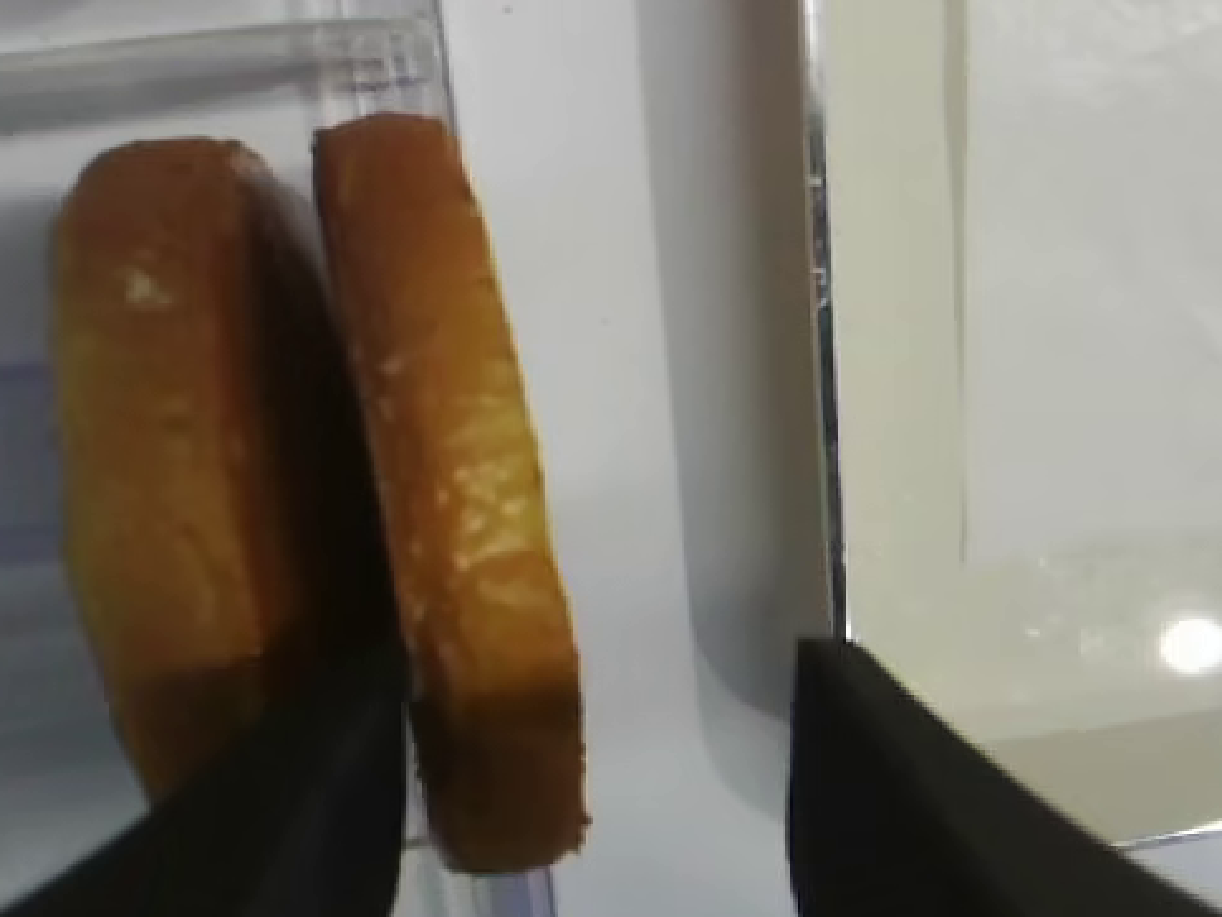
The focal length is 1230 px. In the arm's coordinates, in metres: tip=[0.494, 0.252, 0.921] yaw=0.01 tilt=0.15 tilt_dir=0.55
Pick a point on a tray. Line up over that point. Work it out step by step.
Tray: at (897, 274)
Going straight down, the gripper lands at: (601, 709)
Offset right in the picture ≈ 0.067 m
Offset up in the picture ≈ 0.026 m
Picture right, in the arm's axes = (cos(yaw), sin(yaw)) = (cos(0.01), sin(0.01)) = (1.000, 0.010)
Picture up, in the arm's axes = (-sin(yaw), cos(yaw)) = (-0.010, 1.000)
Move = offset right · picture right + offset up · picture up = 0.067 · (1.000, 0.010) + 0.026 · (-0.010, 1.000) = (0.067, 0.027) m
Goal = tip + move = (0.494, 0.252) + (0.067, 0.027) = (0.561, 0.279) m
Distance to move = √(0.067² + 0.027²) = 0.072 m
Lined up before the move (within 0.02 m)? 0.072 ≥ 0.02, so no
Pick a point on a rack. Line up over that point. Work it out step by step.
Rack: at (117, 84)
Going straight down, the gripper lands at: (601, 709)
Offset right in the picture ≈ -0.062 m
Offset up in the picture ≈ 0.059 m
Picture right, in the arm's axes = (cos(yaw), sin(yaw)) = (cos(0.01), sin(0.01)) = (1.000, 0.010)
Picture up, in the arm's axes = (-sin(yaw), cos(yaw)) = (-0.010, 1.000)
Move = offset right · picture right + offset up · picture up = -0.062 · (1.000, 0.010) + 0.059 · (-0.010, 1.000) = (-0.063, 0.058) m
Goal = tip + move = (0.494, 0.252) + (-0.063, 0.058) = (0.431, 0.310) m
Distance to move = √((-0.063)² + 0.058²) = 0.086 m
Lined up before the move (within 0.02 m)? 0.086 ≥ 0.02, so no
